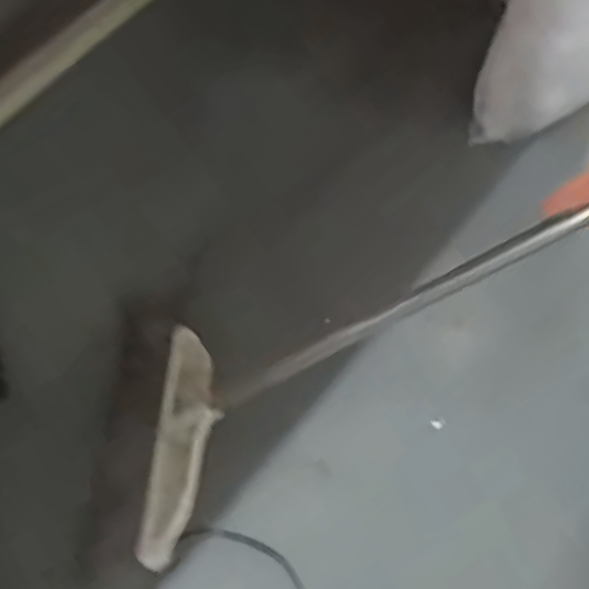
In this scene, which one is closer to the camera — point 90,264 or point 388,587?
point 388,587

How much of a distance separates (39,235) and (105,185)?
136 millimetres

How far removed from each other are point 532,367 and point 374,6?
27.32 inches

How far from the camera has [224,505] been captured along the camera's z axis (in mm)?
930

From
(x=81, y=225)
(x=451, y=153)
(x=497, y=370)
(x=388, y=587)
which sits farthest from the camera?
(x=81, y=225)

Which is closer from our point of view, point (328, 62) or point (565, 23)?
point (565, 23)

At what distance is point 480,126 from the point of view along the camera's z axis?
117.7cm

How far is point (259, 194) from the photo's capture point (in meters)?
1.31

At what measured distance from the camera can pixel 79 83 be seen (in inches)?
44.46

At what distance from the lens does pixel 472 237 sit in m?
1.13

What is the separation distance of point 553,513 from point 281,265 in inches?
18.96

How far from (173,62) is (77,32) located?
0.529ft

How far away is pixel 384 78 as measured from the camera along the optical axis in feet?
4.44

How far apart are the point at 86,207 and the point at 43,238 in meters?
0.09

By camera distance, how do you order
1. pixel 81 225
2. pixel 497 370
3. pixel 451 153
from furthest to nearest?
pixel 81 225 → pixel 451 153 → pixel 497 370

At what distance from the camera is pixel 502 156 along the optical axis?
1.16m

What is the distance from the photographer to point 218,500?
92.6 centimetres

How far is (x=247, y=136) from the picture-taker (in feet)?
4.23

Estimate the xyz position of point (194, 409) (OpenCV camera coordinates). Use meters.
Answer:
(-0.118, 0.137, 0.910)

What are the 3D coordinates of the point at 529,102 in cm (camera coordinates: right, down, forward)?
(33.9, -27.7, 110.0)

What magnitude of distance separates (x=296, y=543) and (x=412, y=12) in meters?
0.92

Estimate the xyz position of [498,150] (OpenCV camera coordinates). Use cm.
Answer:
(31.2, -22.0, 116.4)

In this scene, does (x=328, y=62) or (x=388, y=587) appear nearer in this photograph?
(x=388, y=587)
